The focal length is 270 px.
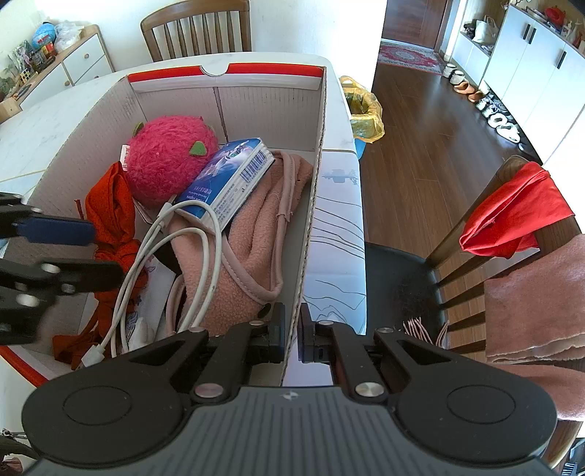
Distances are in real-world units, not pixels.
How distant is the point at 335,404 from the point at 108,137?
28.4 centimetres

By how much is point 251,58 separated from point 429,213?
1.000 meters

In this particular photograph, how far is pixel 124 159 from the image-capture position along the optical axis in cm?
18.9

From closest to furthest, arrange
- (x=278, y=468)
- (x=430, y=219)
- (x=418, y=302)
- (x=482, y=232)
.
1. (x=278, y=468)
2. (x=482, y=232)
3. (x=418, y=302)
4. (x=430, y=219)

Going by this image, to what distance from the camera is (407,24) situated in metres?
1.830

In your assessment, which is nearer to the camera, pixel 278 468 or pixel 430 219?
pixel 278 468

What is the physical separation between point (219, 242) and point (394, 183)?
117.9cm

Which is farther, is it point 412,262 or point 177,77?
point 412,262

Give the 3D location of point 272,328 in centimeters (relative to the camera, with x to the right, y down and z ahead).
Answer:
(-0.6, 3.0, 9.5)

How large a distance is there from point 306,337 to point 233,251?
0.318 ft

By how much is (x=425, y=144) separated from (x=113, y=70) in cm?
171.8

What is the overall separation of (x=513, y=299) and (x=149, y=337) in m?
0.438

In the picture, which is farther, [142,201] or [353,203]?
[353,203]

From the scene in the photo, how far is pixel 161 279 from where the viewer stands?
0.669 ft

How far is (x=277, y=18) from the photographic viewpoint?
827 millimetres

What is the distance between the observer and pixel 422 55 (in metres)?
1.937

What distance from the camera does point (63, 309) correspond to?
172 mm

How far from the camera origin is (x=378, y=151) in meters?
1.280

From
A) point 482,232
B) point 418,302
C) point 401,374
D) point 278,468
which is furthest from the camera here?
point 418,302

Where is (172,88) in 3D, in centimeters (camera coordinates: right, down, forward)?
(-11.6, -15.4, 21.9)

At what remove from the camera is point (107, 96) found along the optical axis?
19.1cm

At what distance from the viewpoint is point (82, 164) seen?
0.185 metres

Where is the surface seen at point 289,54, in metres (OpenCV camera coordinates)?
(-0.001, -0.343, 0.406)
